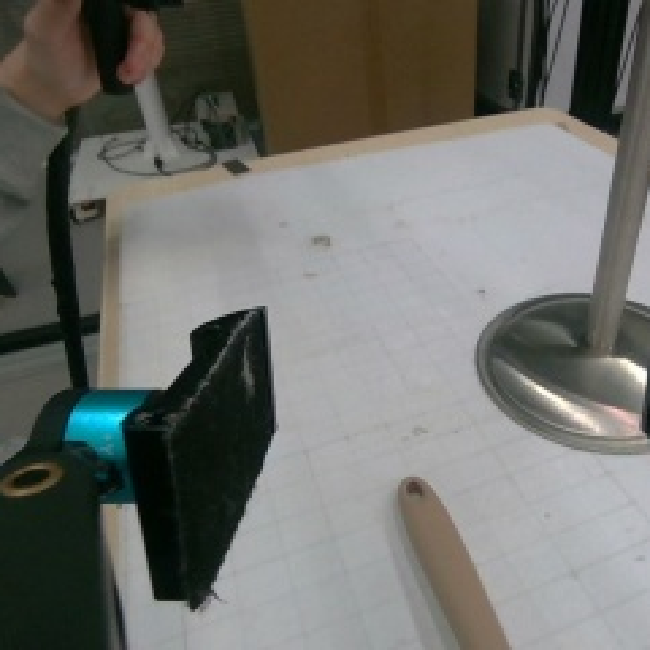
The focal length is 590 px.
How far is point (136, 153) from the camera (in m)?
2.300
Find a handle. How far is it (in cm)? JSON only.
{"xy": [440, 548], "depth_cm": 25.7}
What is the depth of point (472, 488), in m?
0.301
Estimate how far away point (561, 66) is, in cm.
202.3
